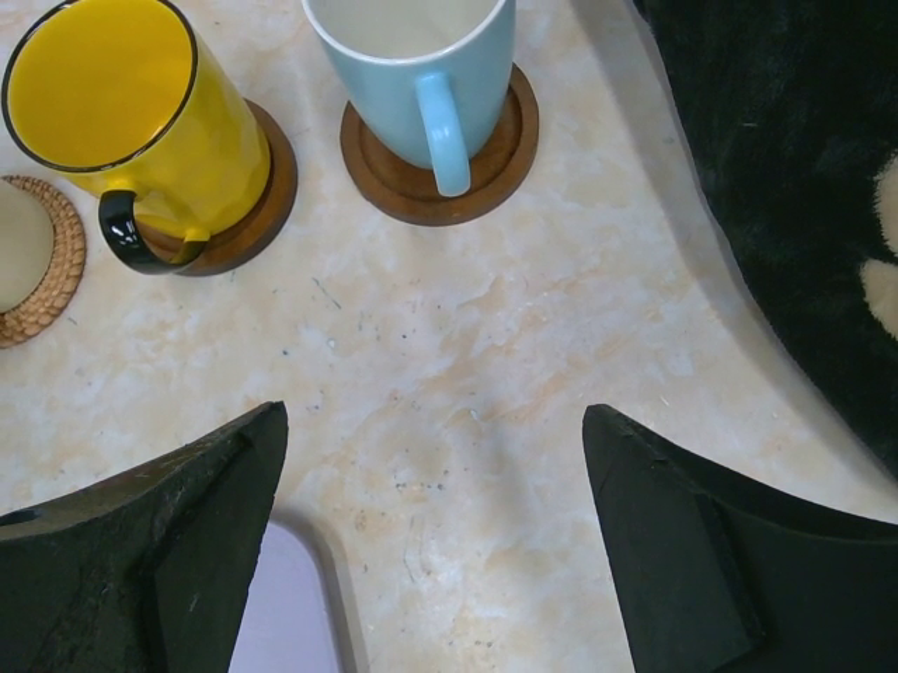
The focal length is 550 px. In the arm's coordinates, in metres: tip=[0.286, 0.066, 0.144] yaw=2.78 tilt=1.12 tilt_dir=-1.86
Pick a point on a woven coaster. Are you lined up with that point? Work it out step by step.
Woven coaster: pixel (35, 314)
Where the gripper would land if it went straight down: (477, 444)
Error right in the picture ≈ -0.252 m
Error up in the picture ≈ 0.073 m
Picture right, in the arm's axes = (cos(yaw), sin(yaw)) = (cos(2.78), sin(2.78)) = (-0.935, 0.354)
Picture up, in the arm's axes = (-sin(yaw), cos(yaw)) = (-0.354, -0.935)
Move = error right · picture right + error up · picture up = -0.252 · (-0.935, 0.354) + 0.073 · (-0.354, -0.935) = (0.210, -0.157) m
New position = tip + move = (0.286, 0.066) + (0.210, -0.157) = (0.496, -0.091) m
Distance to move = √(0.210² + (-0.157)²) = 0.262 m
Lined up (within 0.02 m)? 0.262 ≥ 0.02, so no
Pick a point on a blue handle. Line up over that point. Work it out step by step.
Blue handle: pixel (435, 91)
Where the gripper would land if it went straight down: (477, 444)
Error right in the picture ≈ -0.005 m
Error up in the picture ≈ 0.118 m
Picture right, in the arm's axes = (cos(yaw), sin(yaw)) = (cos(2.78), sin(2.78)) = (-0.935, 0.354)
Picture up, in the arm's axes = (-sin(yaw), cos(yaw)) = (-0.354, -0.935)
Move = error right · picture right + error up · picture up = -0.005 · (-0.935, 0.354) + 0.118 · (-0.354, -0.935) = (-0.037, -0.112) m
New position = tip + move = (0.286, 0.066) + (-0.037, -0.112) = (0.249, -0.046) m
Distance to move = √((-0.037)² + (-0.112)²) = 0.118 m
Already lined up (within 0.02 m)? 0.118 ≥ 0.02, so no
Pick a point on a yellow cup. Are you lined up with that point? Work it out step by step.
Yellow cup: pixel (119, 98)
Where the gripper would land if it went straight down: (477, 444)
Error right in the picture ≈ -0.174 m
Error up in the picture ≈ 0.168 m
Picture right, in the arm's axes = (cos(yaw), sin(yaw)) = (cos(2.78), sin(2.78)) = (-0.935, 0.354)
Picture up, in the arm's axes = (-sin(yaw), cos(yaw)) = (-0.354, -0.935)
Move = error right · picture right + error up · picture up = -0.174 · (-0.935, 0.354) + 0.168 · (-0.354, -0.935) = (0.103, -0.219) m
New position = tip + move = (0.286, 0.066) + (0.103, -0.219) = (0.389, -0.153) m
Distance to move = √(0.103² + (-0.219)²) = 0.242 m
Lined up (within 0.02 m)? 0.242 ≥ 0.02, so no
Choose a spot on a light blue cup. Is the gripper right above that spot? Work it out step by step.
Light blue cup: pixel (423, 66)
Where the gripper would land if it went straight down: (477, 444)
Error right in the picture ≈ -0.009 m
Error up in the picture ≈ 0.125 m
Picture right, in the arm's axes = (cos(yaw), sin(yaw)) = (cos(2.78), sin(2.78)) = (-0.935, 0.354)
Picture up, in the arm's axes = (-sin(yaw), cos(yaw)) = (-0.354, -0.935)
Move = error right · picture right + error up · picture up = -0.009 · (-0.935, 0.354) + 0.125 · (-0.354, -0.935) = (-0.036, -0.120) m
New position = tip + move = (0.286, 0.066) + (-0.036, -0.120) = (0.250, -0.054) m
Distance to move = √((-0.036)² + (-0.120)²) = 0.125 m
Lined up (within 0.02 m)? 0.125 ≥ 0.02, so no
